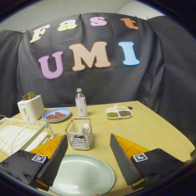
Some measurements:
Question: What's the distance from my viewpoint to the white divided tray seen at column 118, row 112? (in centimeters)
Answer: about 55.0 cm

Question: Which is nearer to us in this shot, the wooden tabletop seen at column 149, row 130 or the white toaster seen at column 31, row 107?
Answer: the wooden tabletop

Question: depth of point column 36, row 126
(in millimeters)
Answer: about 400 mm

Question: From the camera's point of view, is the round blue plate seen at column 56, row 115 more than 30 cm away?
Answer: yes

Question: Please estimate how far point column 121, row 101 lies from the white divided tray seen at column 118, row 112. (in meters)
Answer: about 0.330 m

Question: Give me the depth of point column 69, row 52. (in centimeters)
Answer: about 75.4 cm

